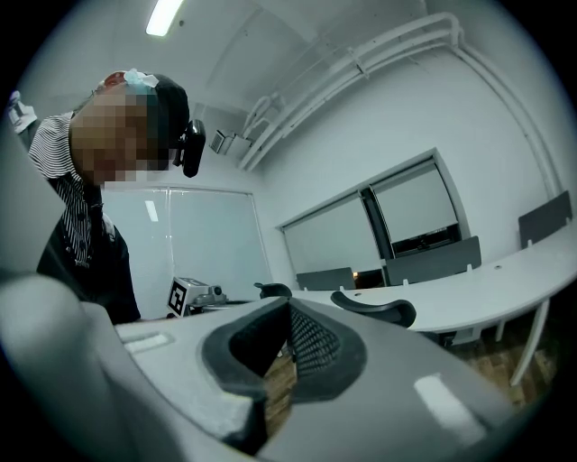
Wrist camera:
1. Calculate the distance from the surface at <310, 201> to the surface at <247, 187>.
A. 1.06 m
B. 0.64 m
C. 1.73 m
A.
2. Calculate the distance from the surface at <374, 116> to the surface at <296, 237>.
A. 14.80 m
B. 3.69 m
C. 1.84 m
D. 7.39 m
C.
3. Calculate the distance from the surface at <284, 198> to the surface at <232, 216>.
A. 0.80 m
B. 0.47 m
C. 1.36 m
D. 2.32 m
A.
